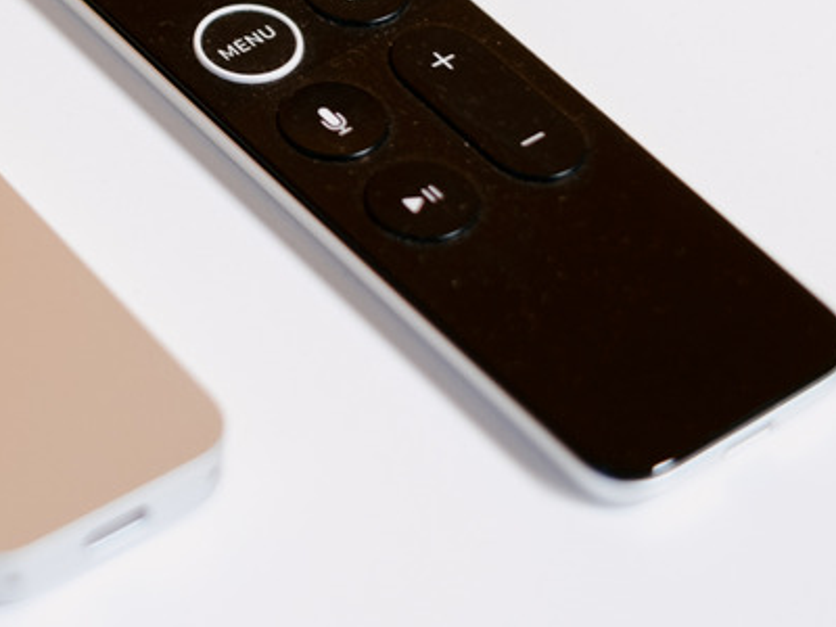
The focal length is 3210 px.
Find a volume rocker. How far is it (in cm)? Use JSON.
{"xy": [488, 103], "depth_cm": 37.6}
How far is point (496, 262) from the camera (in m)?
0.36
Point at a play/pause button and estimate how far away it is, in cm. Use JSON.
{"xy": [421, 201], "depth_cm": 36.6}
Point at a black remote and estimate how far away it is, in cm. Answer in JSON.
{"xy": [419, 141], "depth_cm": 37.2}
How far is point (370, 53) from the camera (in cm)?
38.1
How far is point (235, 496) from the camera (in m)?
0.35
